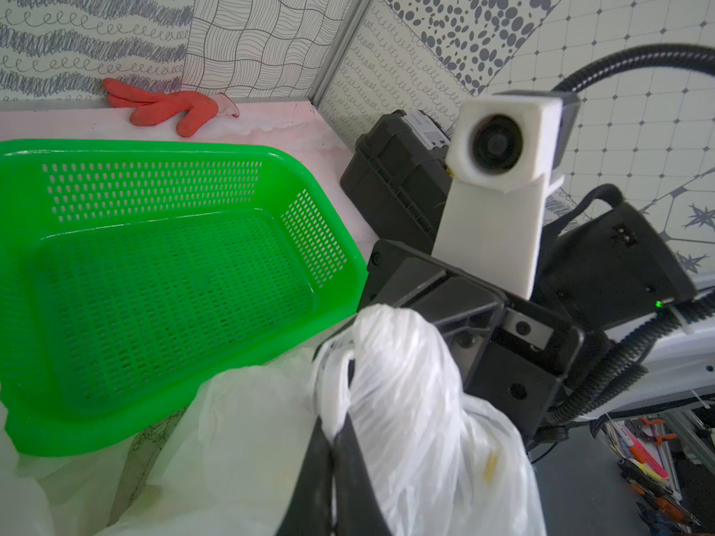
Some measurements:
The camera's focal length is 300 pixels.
What's the distance to the spot at pixel (109, 389) from the camera position (mm)? 272 millimetres or so.
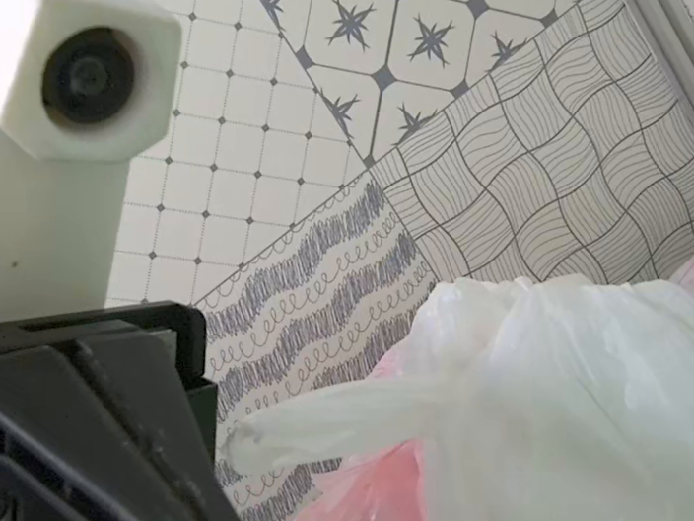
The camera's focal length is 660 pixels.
What's the distance to the plain white bag at (573, 431) from the camera position (mm)? 230 millimetres or so.
